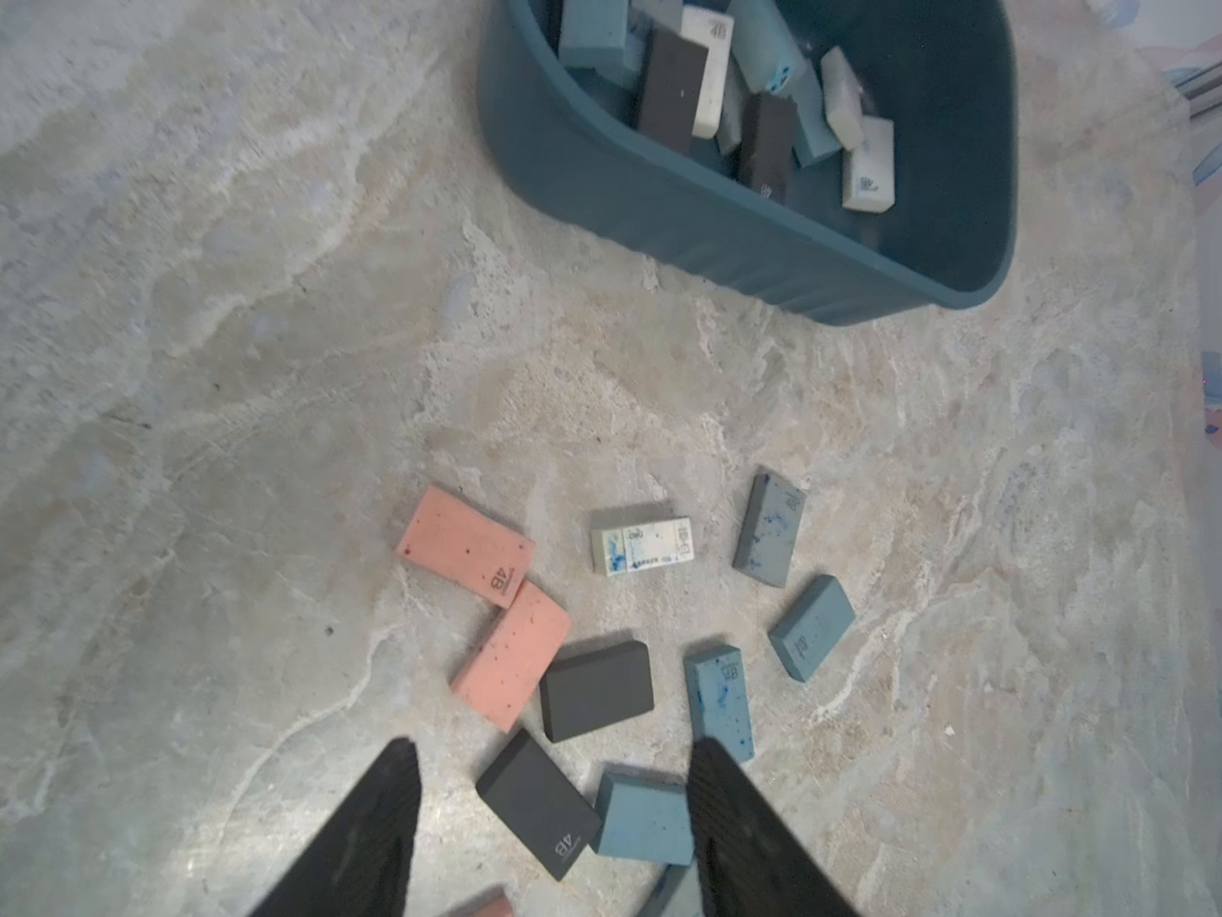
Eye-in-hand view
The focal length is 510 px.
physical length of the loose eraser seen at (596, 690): 5cm
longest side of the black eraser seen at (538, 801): 5cm
